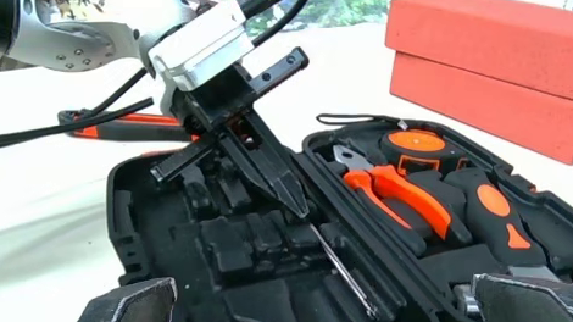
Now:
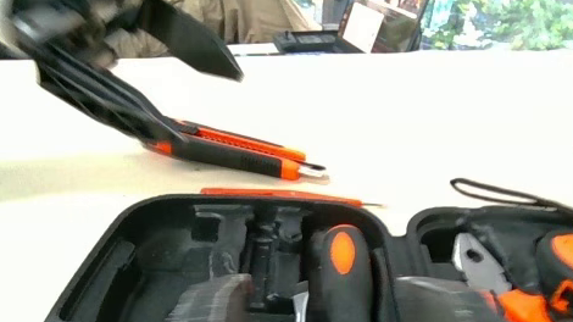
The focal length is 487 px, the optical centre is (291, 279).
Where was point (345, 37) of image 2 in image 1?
hidden
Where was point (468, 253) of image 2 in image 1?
[343, 154]
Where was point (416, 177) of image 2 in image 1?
[290, 125]
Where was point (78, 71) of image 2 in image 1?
hidden
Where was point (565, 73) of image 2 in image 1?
[366, 40]
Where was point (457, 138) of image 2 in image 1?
[308, 96]
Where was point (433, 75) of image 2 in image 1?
[272, 54]
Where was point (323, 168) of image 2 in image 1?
hidden
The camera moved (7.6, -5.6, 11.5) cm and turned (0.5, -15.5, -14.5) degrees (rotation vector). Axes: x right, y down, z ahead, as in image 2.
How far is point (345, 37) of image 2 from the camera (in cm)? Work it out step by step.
In image 1: hidden, so can't triangulate
Depth ≈ 94.2 cm
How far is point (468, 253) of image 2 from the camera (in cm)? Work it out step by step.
In image 1: (343, 154)
Lens distortion: small
Corrected for the turn = (343, 154) rotated by (-0.5, 15.5, 14.5) degrees = (515, 185)
Disparity in y = 185 - 253 = -68 px
Pixels from centre = 185 - 279 = -94 px
Depth = (focal length * move down - pixels from centre * move ahead) / disparity = (487 * (-5.6) - (-94) * 11.5) / (-68) = (-2727.2 - (-1081)) / (-68) = -1646.2 / (-68) = 24.2 cm
